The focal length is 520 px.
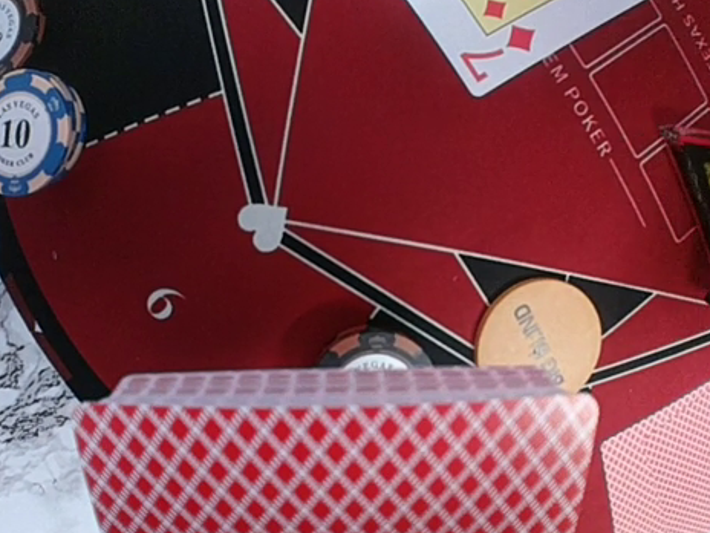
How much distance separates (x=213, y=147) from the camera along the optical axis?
0.520ft

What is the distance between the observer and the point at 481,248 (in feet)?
0.55

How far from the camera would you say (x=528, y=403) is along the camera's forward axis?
0.05 metres

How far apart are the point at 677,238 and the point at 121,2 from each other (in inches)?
8.61

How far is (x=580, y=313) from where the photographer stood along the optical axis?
0.560 ft

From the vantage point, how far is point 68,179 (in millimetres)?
156

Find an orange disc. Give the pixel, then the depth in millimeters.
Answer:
(537, 333), 170 millimeters

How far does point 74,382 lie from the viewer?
6.59 inches

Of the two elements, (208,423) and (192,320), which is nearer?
(208,423)

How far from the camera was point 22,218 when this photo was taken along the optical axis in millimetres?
157

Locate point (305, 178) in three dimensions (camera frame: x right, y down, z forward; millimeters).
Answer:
(-16, -28, 162)

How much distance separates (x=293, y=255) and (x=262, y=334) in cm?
2.9

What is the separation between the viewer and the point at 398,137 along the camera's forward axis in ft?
0.53

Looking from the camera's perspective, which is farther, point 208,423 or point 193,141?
point 193,141

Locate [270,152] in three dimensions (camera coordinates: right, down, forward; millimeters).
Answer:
(-27, -36, 160)

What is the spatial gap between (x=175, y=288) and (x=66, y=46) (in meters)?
0.09

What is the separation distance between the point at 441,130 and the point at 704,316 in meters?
0.13
